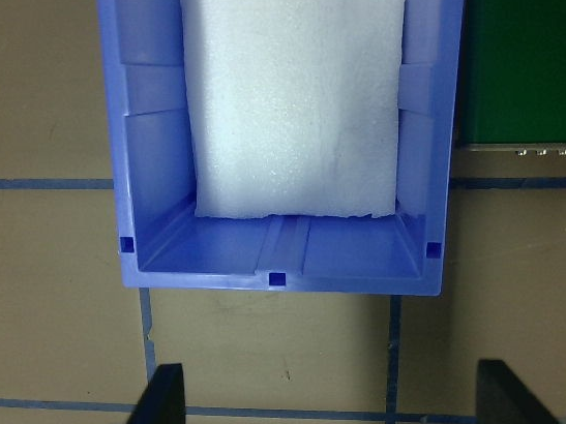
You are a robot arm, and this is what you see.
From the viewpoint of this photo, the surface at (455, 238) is 428 mm away.
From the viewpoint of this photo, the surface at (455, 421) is 475 mm away.
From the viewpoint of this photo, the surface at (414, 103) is 313 mm away.
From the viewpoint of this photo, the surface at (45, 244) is 461 mm away.
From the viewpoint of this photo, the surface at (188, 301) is 465 mm away.
